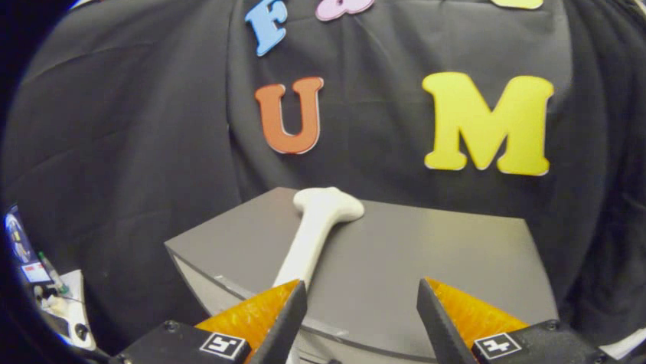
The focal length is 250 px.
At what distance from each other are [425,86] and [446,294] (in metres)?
0.62

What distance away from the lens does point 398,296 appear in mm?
213

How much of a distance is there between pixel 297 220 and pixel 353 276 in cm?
17.5

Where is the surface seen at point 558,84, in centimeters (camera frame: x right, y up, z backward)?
(59.6, 30.9, -36.4)

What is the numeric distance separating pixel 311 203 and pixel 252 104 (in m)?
0.64

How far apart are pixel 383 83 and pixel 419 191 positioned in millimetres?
373

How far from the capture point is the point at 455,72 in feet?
1.70

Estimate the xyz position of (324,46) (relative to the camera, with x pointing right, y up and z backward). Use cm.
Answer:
(-1.5, 48.0, -65.7)

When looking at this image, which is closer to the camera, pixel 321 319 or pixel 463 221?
pixel 321 319

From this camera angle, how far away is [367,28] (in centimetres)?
57.7

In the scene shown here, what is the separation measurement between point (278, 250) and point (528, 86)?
27.84 inches

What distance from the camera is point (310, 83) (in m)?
0.72

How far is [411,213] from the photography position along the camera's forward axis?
0.40 meters

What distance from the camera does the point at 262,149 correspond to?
2.842 feet

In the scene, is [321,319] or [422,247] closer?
[321,319]

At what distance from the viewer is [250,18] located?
2.435 ft

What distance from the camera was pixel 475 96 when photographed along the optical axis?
1.689ft

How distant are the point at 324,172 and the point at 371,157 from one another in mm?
170

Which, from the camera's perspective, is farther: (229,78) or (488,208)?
(229,78)

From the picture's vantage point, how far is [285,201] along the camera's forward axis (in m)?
0.49

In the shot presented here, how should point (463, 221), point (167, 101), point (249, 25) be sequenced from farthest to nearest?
point (249, 25) > point (167, 101) > point (463, 221)

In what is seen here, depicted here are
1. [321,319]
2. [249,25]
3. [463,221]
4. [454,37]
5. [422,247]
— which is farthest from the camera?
[249,25]

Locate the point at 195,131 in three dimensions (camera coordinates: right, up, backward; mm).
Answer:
(-473, 206, -793)
